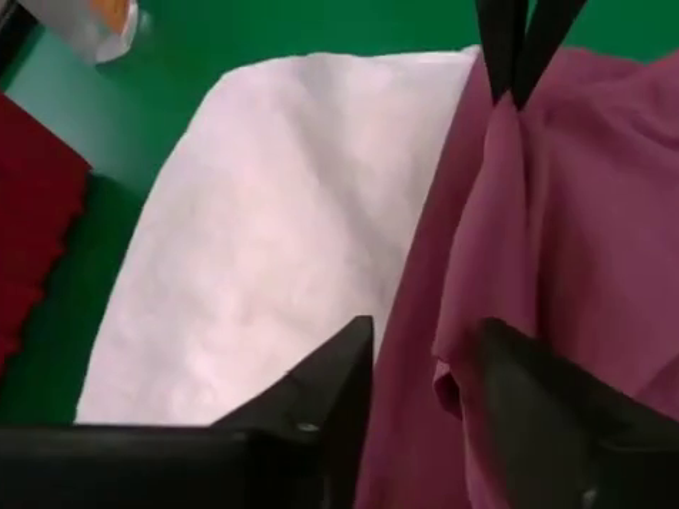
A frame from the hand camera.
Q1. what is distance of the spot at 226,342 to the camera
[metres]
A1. Roughly 0.181 m.

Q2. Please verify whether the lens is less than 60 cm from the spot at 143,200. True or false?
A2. True.

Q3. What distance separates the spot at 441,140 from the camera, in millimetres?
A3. Estimated at 200 mm.

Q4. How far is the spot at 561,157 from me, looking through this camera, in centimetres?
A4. Roughly 16.7 cm from the viewpoint.

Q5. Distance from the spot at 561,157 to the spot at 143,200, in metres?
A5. Roughly 0.265 m.

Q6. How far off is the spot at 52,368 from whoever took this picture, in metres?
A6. Close to 0.288 m.

